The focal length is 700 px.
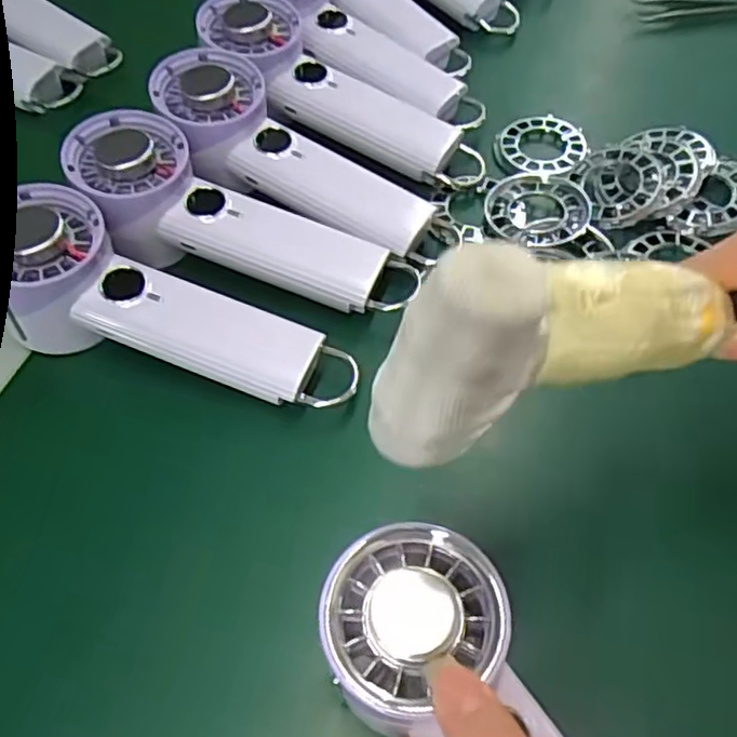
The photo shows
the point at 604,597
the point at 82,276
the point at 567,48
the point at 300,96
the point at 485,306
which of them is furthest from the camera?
the point at 567,48

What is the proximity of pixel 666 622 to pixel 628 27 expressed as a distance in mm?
442

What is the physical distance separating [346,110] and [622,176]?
0.170 meters

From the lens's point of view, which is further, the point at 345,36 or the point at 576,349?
the point at 345,36

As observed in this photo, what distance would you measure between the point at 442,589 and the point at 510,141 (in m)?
0.308

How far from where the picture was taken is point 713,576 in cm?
29.2

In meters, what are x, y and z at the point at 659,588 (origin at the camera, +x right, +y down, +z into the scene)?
(0.124, 0.094, 0.298)

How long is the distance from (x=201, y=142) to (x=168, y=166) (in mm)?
29

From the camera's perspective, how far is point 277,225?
370mm

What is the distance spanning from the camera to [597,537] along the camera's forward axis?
0.310m

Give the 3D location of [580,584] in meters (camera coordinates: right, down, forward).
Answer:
(0.093, 0.095, 0.307)

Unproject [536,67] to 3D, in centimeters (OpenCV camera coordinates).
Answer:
(12.5, -22.4, 52.1)

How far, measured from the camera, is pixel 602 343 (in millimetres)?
193

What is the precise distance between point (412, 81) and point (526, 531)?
291 mm

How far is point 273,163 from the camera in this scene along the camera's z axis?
0.391 meters

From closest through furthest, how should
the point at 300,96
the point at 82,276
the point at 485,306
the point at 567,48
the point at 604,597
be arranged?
the point at 485,306, the point at 604,597, the point at 82,276, the point at 300,96, the point at 567,48

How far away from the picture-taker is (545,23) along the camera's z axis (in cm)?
53.5

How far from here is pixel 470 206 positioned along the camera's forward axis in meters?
0.426

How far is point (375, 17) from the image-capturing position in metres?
0.479

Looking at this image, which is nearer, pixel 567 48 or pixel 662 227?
pixel 662 227

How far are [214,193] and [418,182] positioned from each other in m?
0.126

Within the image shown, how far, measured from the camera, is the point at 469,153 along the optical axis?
431 mm

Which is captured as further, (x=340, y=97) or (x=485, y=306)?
(x=340, y=97)
